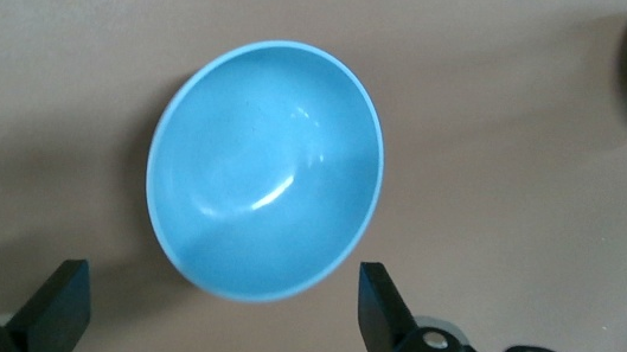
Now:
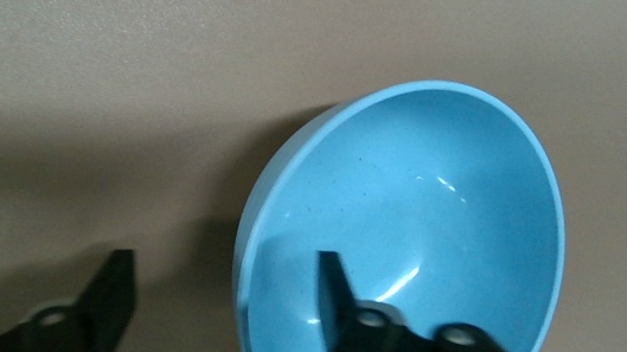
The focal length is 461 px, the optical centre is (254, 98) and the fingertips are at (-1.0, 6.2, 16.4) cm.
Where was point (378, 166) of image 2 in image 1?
[262, 108]
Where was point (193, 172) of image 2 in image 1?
[121, 116]
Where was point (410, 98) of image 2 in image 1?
[274, 54]
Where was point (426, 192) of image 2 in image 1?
[298, 126]
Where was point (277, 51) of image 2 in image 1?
[179, 26]
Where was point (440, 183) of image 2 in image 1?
[308, 119]
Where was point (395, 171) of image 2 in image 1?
[274, 111]
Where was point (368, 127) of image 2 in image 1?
[243, 76]
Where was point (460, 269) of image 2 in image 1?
[322, 177]
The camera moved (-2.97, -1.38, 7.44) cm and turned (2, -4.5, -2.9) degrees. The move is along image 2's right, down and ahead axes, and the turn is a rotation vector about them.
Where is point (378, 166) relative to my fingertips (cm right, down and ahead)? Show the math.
Same point in image 1: (262, 108)
Lens distortion: small
Corrected for the turn = (262, 108) rotated by (-2, 4.5, 2.9) degrees = (297, 126)
Disparity in x = 297 − 378 = -81 px
Pixels from centre = 297 − 254 = 43 px
Depth = (focal length × move right − pixels from centre × move ahead) / disparity = (461 × (-2.97) − 43 × 7.44) / (-81) = (-1369.17 − 319.92) / (-81) = -1689.09 / (-81) = 20.9 cm
Right of the camera = (x − centre x) × depth / focal length = (378 − 254) × 20.9 / 461 = 5.6 cm
Down from the camera = (y − centre y) × depth / focal length = (166 − 98) × 20.9 / 461 = 3.1 cm
From the fingertips = (right, down, depth) − fingertips = (5.6, 3.1, 20.9) − (-1.0, 6.2, 16.4) = (6.6, -3.1, 4.5) cm
Between the fingers? no
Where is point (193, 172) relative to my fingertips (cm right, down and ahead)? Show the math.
Same point in image 1: (121, 116)
Lens distortion: small
Corrected for the turn = (121, 116) rotated by (-2, 4.5, 2.9) degrees = (158, 126)
Disparity in y = 126 − 172 = -46 px
Pixels from centre = 126 − 98 = 28 px
Depth = (focal length × move down − pixels from centre × move ahead) / disparity = (461 × (-1.38) − 28 × 7.44) / (-46) = (-636.18 − 208.32) / (-46) = -844.5 / (-46) = 18.4 cm
Right of the camera = (x − centre x) × depth / focal length = (193 − 254) × 18.4 / 461 = -2.4 cm
Down from the camera = (y − centre y) × depth / focal length = (172 − 98) × 18.4 / 461 = 3.0 cm
From the fingertips = (right, down, depth) − fingertips = (-2.4, 3.0, 18.4) − (-1.0, 6.2, 16.4) = (-1.4, -3.2, 2.0) cm
Between the fingers? no
